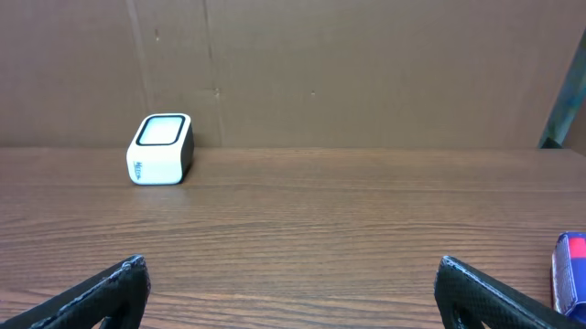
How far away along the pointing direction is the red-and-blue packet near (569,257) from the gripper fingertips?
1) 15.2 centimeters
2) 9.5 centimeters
1) 15.2 centimeters
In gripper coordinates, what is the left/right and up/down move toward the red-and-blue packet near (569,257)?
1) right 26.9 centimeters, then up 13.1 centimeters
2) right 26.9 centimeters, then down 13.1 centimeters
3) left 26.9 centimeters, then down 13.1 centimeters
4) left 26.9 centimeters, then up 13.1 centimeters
2) right 26.9 centimeters, then down 13.1 centimeters
